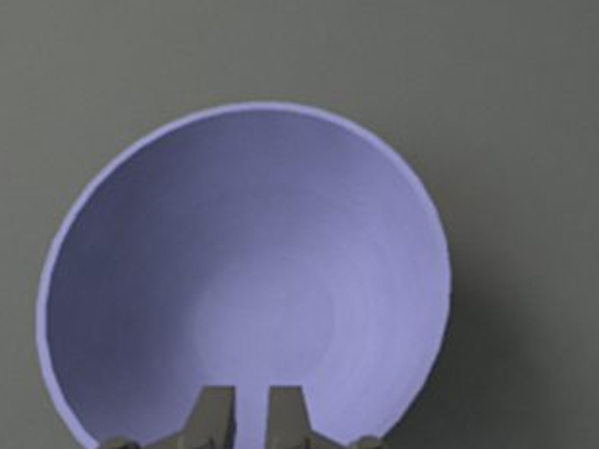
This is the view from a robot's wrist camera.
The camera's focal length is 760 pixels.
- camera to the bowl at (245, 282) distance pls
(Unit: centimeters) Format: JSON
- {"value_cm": 29.3}
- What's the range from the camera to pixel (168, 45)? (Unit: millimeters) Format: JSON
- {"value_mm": 358}
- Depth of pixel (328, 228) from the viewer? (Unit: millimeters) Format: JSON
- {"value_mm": 291}
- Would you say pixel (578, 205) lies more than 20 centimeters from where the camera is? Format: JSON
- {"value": true}
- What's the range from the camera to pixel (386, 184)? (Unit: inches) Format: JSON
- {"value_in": 10.4}
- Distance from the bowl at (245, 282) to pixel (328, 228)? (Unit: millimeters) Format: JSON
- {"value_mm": 38}
